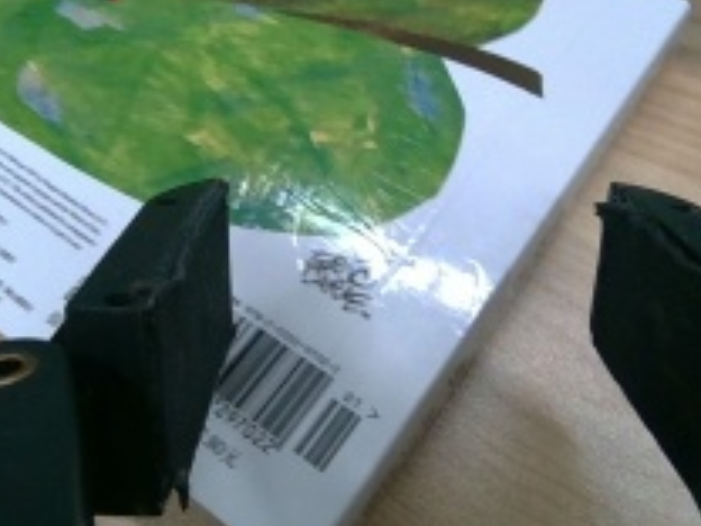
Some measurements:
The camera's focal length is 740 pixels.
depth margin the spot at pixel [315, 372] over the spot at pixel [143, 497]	1 inch
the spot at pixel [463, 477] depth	5 inches
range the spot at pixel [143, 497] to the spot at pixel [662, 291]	2 inches
